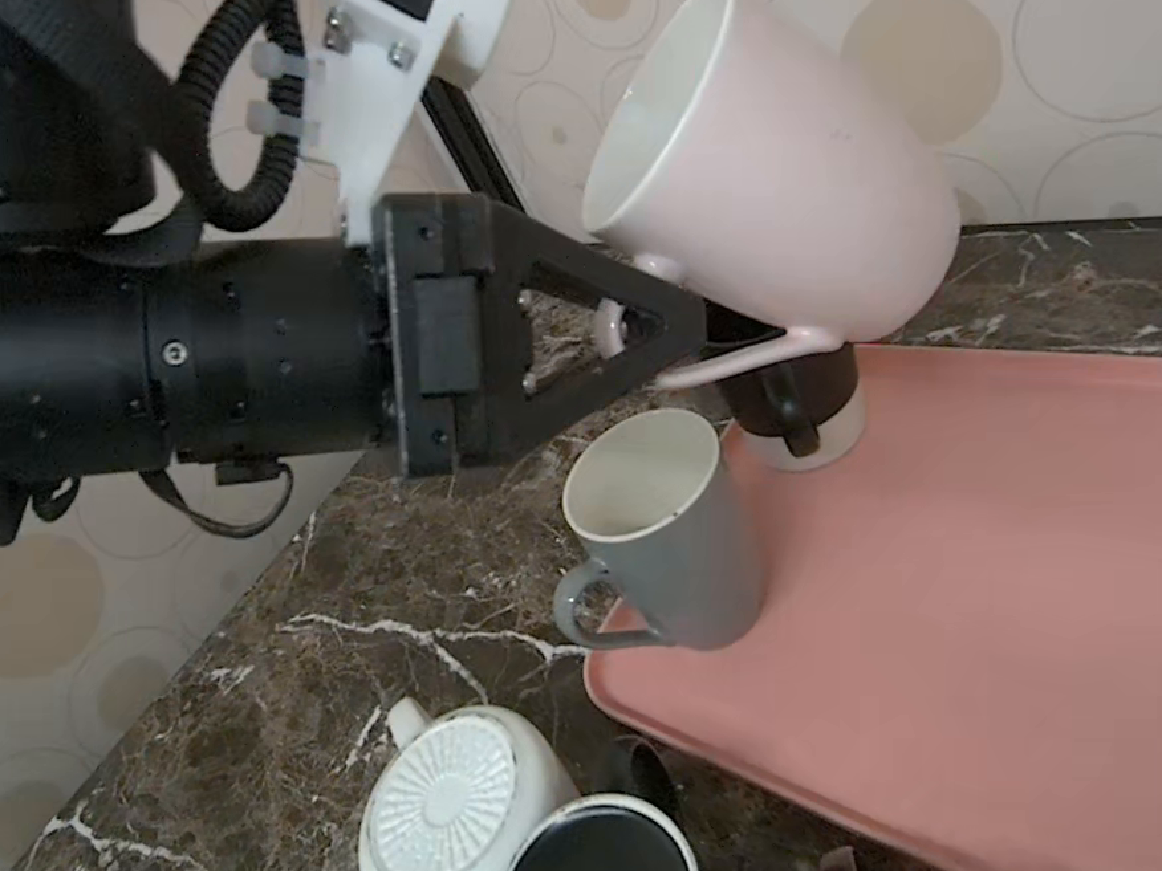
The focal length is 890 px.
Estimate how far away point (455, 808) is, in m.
0.367
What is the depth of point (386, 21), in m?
0.234
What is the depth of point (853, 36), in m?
0.607
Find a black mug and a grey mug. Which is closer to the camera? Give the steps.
Black mug: at (805, 407), depth ~ 44.9 cm
Grey mug: at (667, 530), depth ~ 39.7 cm
Comparison: 39.7 < 44.9
Closer to the camera: grey mug
